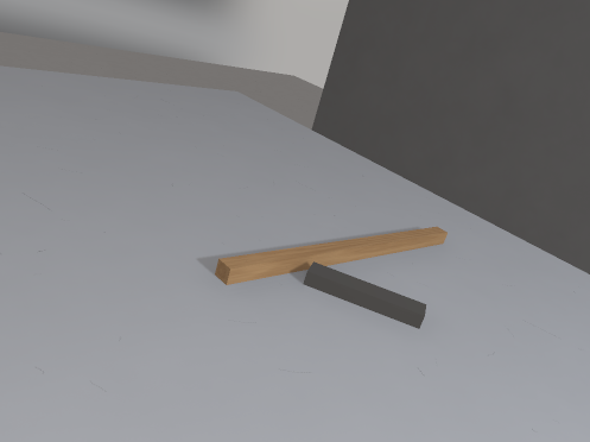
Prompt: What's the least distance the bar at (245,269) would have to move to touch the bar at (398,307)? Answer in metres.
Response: Approx. 0.006 metres.

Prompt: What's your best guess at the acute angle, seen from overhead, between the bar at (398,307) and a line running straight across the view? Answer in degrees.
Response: Approx. 16°.

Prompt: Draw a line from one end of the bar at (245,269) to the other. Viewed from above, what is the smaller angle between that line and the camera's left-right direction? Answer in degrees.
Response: Approx. 42°.

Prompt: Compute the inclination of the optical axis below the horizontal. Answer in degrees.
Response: Approx. 22°.

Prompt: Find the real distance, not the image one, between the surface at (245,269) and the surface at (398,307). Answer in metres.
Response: Approx. 0.110 metres.

